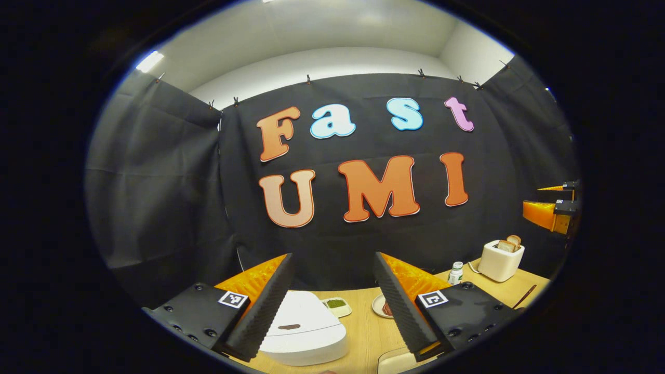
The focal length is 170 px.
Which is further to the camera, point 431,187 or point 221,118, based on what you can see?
point 221,118

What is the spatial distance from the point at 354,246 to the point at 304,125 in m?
0.733

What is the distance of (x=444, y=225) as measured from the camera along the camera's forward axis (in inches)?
24.51

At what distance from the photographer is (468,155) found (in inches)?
24.19

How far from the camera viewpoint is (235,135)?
0.903 m

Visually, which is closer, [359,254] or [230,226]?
[359,254]

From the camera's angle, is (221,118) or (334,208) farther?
(221,118)

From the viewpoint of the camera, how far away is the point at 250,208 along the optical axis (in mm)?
860

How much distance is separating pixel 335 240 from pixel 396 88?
971mm

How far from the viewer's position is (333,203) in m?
0.745

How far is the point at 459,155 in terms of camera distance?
622 mm

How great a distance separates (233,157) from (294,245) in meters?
0.715

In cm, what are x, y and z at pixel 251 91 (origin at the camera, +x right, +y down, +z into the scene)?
(-67.5, -90.8, 102.8)

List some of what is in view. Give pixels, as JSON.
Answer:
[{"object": "thin brown stick", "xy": [524, 296]}, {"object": "white rice cooker", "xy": [304, 327]}]

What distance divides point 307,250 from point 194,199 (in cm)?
67.0

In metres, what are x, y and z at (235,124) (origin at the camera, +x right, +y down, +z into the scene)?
(-0.659, -0.489, 0.909)

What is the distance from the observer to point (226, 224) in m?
0.853

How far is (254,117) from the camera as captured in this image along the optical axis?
2.932 ft
